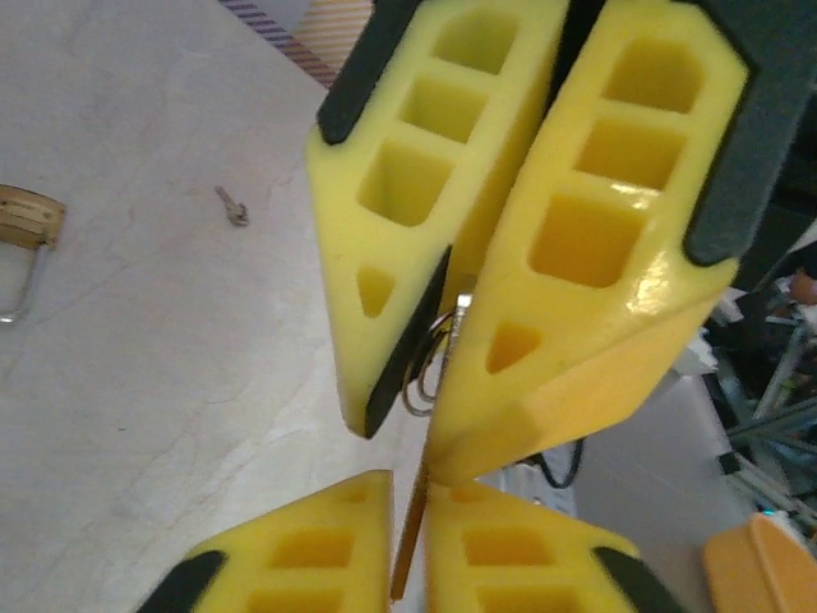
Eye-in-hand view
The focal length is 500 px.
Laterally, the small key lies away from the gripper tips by 115 mm left.
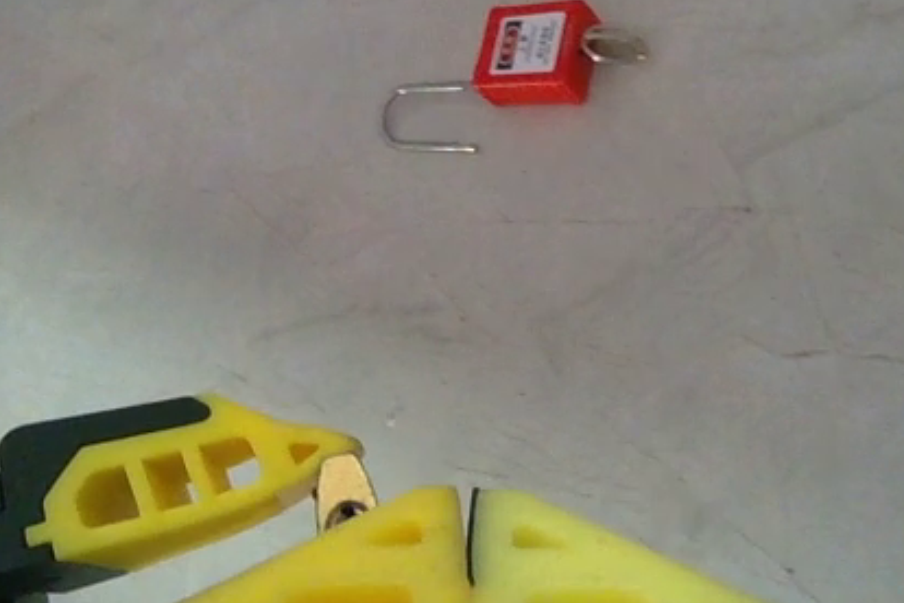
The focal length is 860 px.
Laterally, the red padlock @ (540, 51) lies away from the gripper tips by 32 mm right.
